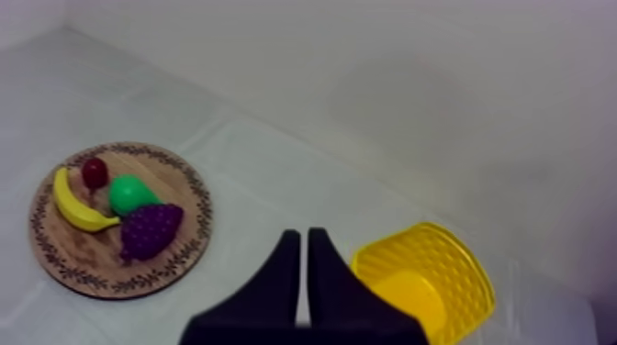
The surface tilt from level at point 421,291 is 5 deg.
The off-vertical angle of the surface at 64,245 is 79 deg.
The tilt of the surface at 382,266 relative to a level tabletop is 70 deg.
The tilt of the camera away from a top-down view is 48 deg.
